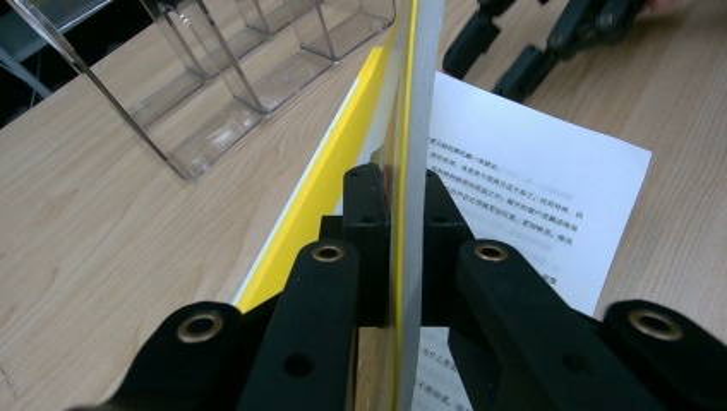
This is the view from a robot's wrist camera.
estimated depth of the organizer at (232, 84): 30 centimeters.
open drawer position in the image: Can't see any open drawer.
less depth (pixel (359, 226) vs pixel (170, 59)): Pixel (359, 226).
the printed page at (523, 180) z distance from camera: 17 centimeters.
